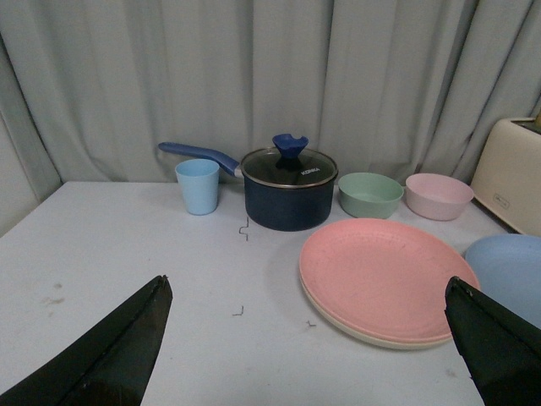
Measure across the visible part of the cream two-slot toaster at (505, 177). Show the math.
Physical span: about 18.7 cm
Opposite edges: (505, 119), (505, 222)
Apparent span = 222 - 119 = 103 px
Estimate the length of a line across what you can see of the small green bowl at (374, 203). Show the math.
Physical span: about 11.3 cm
Opposite edges: (339, 193), (401, 197)
Apparent span = sqrt((401 - 339)^2 + (197 - 193)^2) = 62 px
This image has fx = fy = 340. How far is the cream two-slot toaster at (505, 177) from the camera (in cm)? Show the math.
Distance from the camera = focal length * physical span / apparent span = 340 * 18.7 / 103 = 61.7 cm
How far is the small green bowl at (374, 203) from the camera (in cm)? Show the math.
Distance from the camera = focal length * physical span / apparent span = 340 * 11.3 / 62 = 62.0 cm
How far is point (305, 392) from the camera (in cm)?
33.6
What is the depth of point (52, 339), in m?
0.386
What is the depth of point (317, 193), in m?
0.544
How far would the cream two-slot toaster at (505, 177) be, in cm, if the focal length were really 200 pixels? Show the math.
Distance from the camera = focal length * physical span / apparent span = 200 * 18.7 / 103 = 36.3 cm
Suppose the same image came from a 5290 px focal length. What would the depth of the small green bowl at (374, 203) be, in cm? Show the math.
Distance from the camera = focal length * physical span / apparent span = 5290 * 11.3 / 62 = 964.1 cm
